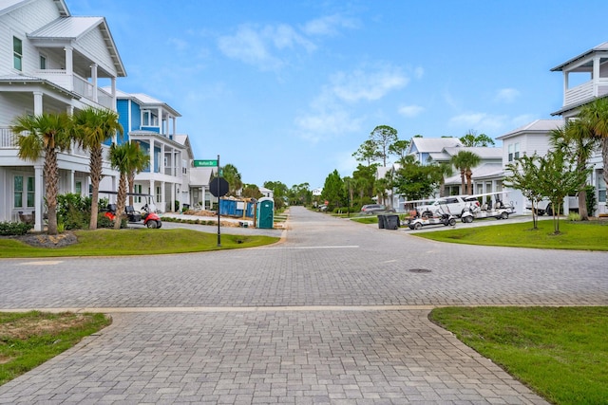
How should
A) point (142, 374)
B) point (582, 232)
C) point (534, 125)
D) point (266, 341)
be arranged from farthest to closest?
point (534, 125)
point (582, 232)
point (266, 341)
point (142, 374)

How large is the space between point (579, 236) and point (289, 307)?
701 inches

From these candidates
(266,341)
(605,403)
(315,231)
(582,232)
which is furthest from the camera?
(315,231)

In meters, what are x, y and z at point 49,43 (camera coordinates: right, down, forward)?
(-13.62, -8.55, 23.72)

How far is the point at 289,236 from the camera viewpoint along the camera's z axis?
25.8 m

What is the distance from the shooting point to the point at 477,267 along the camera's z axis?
12.6 meters

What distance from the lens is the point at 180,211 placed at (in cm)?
4416

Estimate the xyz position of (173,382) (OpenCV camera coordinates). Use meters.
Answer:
(-1.35, 1.86, 4.56)

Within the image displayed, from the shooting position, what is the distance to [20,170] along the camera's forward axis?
2242 centimetres

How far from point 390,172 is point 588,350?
54217 millimetres

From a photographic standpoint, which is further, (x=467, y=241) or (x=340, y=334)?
(x=467, y=241)

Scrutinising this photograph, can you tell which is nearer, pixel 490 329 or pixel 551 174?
pixel 490 329

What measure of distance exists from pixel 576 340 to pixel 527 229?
1994 centimetres

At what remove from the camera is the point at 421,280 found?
10.7 metres

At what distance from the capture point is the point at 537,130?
1427 inches

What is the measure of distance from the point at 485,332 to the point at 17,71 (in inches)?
987

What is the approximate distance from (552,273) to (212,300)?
866 cm

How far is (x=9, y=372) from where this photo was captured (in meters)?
4.83

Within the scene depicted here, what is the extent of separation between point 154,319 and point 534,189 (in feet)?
67.0

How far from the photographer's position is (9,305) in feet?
26.6

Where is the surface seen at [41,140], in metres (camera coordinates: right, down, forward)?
(-10.79, -2.54, 18.17)

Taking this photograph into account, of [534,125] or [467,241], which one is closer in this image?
[467,241]

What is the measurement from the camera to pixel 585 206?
25.0 m
